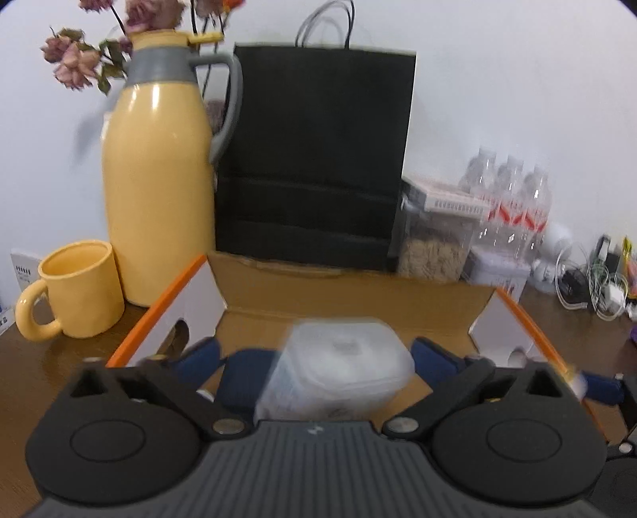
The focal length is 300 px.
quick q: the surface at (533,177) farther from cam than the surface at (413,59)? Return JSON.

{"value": true}

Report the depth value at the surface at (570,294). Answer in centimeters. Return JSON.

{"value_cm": 44.6}

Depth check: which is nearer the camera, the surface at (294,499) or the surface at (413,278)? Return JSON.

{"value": "surface at (294,499)"}

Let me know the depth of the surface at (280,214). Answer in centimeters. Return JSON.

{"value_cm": 41.3}

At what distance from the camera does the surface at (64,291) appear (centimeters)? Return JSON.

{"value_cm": 21.3}

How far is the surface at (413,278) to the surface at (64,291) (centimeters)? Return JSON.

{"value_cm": 35.7}

